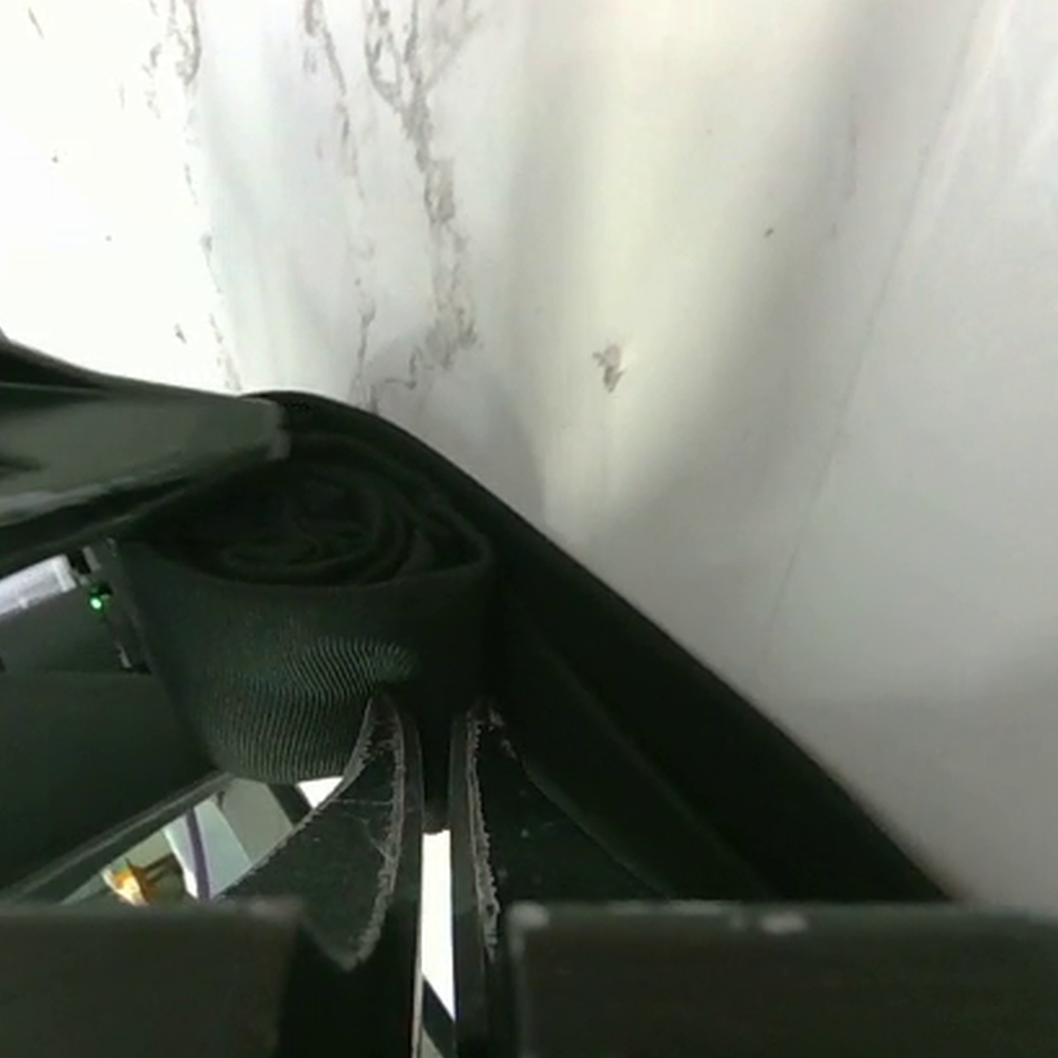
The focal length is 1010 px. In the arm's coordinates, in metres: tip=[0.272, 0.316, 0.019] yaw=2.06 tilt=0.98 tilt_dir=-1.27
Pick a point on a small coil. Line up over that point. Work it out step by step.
Small coil: at (303, 614)
Spot straight below the gripper: (445, 717)
Error right in the picture ≈ -0.006 m
Error up in the picture ≈ 0.026 m
Picture right, in the arm's axes = (cos(yaw), sin(yaw)) = (cos(2.06), sin(2.06)) = (-0.470, 0.883)
Picture up, in the arm's axes = (-sin(yaw), cos(yaw)) = (-0.883, -0.470)
Move = error right * picture right + error up * picture up = -0.006 * (-0.470, 0.883) + 0.026 * (-0.883, -0.470) = (-0.020, -0.018) m
Target = tip + move = (0.272, 0.316) + (-0.020, -0.018) = (0.252, 0.298) m
Length of the move = sqrt((-0.020)^2 + (-0.018)^2) = 0.027 m
Lined up already (within 0.02 m)? 0.027 >= 0.02, so no
